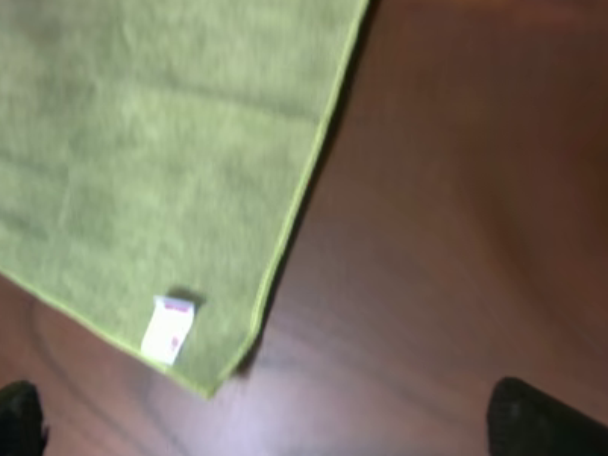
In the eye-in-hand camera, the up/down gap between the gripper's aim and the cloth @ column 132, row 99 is 0.03 m up.
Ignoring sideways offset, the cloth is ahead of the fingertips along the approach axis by 0.22 m.
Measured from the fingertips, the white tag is 0.17 m away.
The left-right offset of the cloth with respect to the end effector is 0.07 m left.
